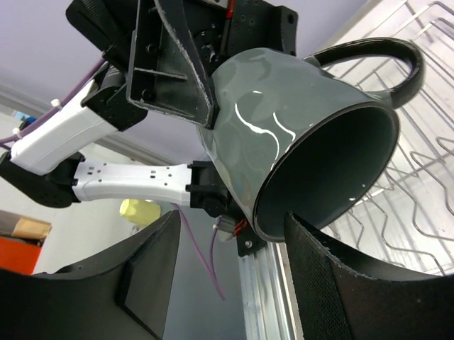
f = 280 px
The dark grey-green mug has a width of 101 mm.
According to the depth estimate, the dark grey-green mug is 113 mm from the camera.
